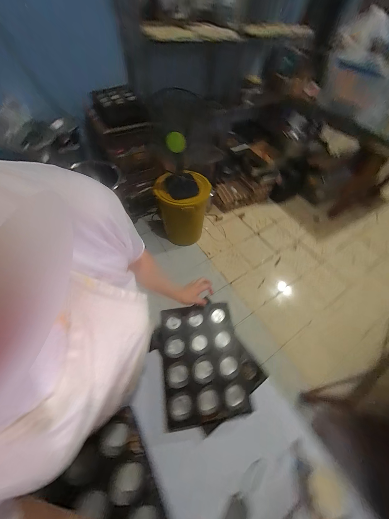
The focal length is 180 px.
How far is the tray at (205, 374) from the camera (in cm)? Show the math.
Endpoints: (196, 306), (210, 426)
Physical size ≈ 40.9 cm
Apparent size = √((210 - 196)² + (426 - 306)²) = 121 px
Depth = focal length · physical size / apparent size = 180 · 40.9 / 121 = 60.8 cm
